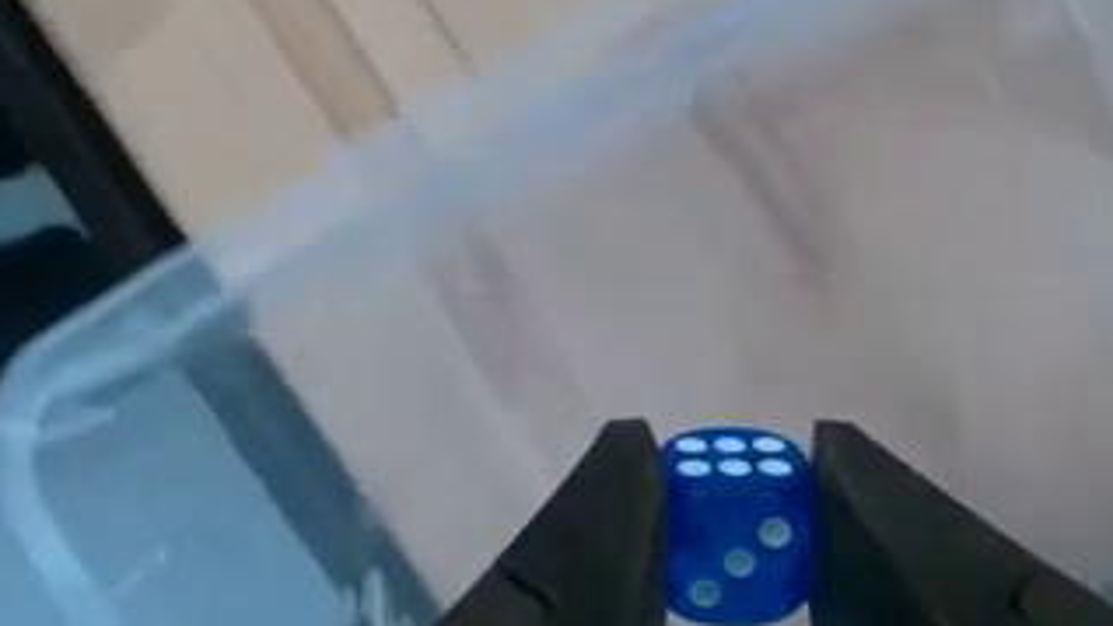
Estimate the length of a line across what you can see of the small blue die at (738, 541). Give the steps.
True size ≈ 1.7 cm
Edges: (738, 428), (738, 624)
Size in the image = 624 - 428 = 196 px
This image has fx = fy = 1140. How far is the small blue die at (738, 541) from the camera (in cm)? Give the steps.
Distance = focal length · true size / size in the image = 1140 · 1.7 / 196 = 9.9 cm
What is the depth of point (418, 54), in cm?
33.8
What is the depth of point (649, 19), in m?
0.32
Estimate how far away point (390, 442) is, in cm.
37.8
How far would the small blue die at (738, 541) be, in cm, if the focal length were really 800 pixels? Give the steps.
Distance = focal length · true size / size in the image = 800 · 1.7 / 196 = 6.9 cm
